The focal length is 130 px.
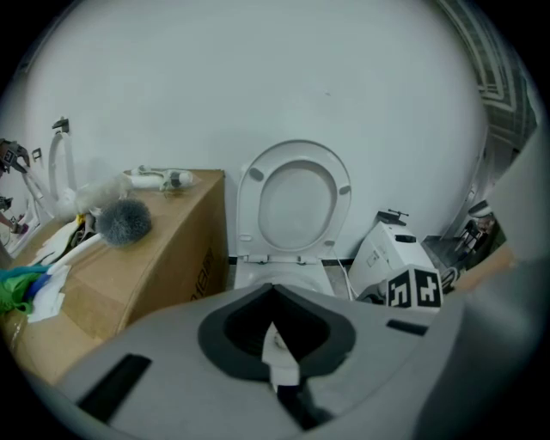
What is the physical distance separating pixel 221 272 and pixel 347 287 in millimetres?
918

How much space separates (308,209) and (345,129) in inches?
16.47

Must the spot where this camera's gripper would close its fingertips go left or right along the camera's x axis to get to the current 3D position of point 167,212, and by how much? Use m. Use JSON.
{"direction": "left", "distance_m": 0.257}

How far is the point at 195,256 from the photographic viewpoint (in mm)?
308

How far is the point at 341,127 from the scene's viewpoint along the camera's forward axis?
45.4 centimetres

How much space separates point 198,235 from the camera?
1.046 feet

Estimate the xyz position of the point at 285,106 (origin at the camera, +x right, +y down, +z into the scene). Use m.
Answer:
(0.044, -0.435, 0.401)

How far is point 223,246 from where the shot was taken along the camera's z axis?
0.643m

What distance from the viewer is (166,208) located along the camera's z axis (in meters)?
0.266

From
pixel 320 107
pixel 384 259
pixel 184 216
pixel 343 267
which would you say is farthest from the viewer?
pixel 343 267

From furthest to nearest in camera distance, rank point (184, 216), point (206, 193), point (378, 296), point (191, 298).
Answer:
point (206, 193), point (191, 298), point (184, 216), point (378, 296)

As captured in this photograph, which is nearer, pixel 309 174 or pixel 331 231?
pixel 309 174

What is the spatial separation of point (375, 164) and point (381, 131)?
176 mm

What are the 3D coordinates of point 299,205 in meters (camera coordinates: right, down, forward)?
(0.077, -0.043, 0.391)

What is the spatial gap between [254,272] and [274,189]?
11.97 inches

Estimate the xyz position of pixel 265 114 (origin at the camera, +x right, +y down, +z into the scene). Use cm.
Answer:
(-3.5, -40.1, 41.4)

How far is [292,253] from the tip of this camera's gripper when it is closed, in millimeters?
380

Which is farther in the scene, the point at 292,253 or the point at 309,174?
the point at 292,253

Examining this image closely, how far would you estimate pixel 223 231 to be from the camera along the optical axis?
63.0 centimetres

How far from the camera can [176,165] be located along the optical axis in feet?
1.555

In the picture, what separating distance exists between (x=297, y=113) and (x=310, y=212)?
0.393m

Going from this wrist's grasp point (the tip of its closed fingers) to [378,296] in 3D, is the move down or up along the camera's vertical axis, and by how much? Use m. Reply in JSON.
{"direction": "down", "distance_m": 0.090}

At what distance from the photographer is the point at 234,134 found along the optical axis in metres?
0.444

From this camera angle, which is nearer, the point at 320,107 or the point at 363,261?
the point at 320,107

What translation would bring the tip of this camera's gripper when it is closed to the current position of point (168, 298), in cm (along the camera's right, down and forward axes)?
(-19.9, 9.0, 6.5)

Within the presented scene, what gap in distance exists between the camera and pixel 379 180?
611 mm

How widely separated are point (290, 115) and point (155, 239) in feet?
1.876
